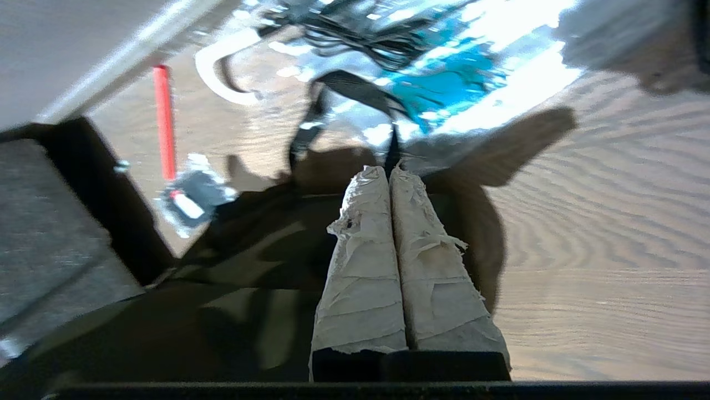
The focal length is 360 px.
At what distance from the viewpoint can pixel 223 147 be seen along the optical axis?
1.700ft

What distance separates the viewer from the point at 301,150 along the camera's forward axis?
1.433ft

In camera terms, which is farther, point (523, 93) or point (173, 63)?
point (173, 63)

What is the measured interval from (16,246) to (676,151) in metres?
0.883

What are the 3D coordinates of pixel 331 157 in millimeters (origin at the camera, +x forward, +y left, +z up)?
(417, 29, 50)

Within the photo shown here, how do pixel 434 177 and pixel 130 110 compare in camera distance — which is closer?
pixel 434 177

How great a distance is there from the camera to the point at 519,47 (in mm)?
289

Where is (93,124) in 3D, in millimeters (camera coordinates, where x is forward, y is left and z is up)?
(678, 506, 146)

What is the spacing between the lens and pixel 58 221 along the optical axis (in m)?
0.636

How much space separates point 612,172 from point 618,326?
17.9cm

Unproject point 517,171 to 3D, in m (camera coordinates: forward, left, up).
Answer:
(0.344, -0.155, 0.028)

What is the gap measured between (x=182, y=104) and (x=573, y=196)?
1.675 feet

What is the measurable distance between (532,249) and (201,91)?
0.455 meters

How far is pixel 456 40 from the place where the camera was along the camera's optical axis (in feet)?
0.987

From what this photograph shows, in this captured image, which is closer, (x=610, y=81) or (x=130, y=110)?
(x=610, y=81)

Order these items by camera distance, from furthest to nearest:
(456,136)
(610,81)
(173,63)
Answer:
(173,63) > (456,136) > (610,81)

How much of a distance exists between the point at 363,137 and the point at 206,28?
8.77 inches

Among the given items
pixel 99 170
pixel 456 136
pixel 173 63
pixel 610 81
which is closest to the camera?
pixel 610 81

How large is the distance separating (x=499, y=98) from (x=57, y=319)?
809 mm

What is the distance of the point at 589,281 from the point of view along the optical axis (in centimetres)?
35.9

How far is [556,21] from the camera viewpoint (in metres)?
0.269

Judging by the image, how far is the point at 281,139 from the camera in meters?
0.446

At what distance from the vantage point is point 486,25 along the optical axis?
0.289m
